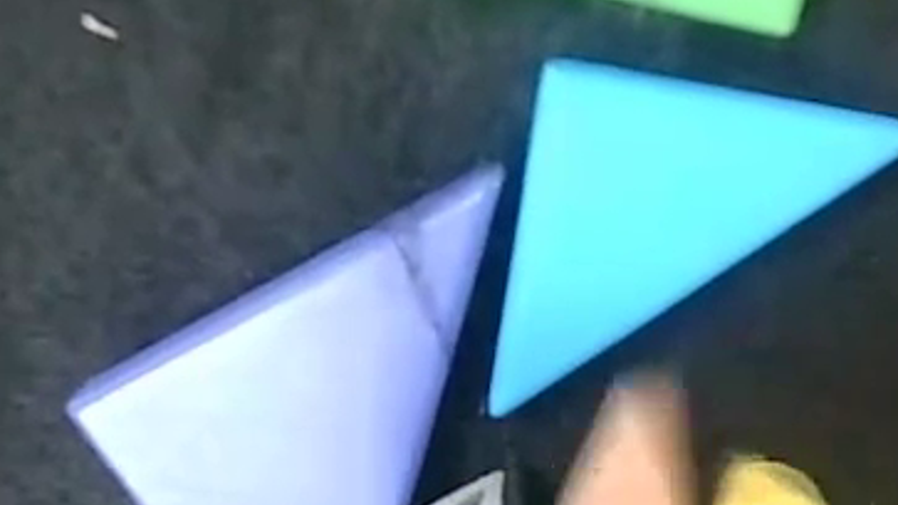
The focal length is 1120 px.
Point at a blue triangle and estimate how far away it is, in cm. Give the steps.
Pixel: (661, 176)
Opposite edges: (567, 63), (709, 281)
Span in the image = √((709 - 567)² + (281 - 63)²) = 260 px
Real span ≈ 2.3 cm
Distance = focal length × real span / span in the image = 1120 × 2.3 / 260 = 9.9 cm
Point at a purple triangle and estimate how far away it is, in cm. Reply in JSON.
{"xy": [265, 434], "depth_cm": 10.6}
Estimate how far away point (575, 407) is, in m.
0.115
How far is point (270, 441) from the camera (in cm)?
10.6
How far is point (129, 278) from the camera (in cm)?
11.0
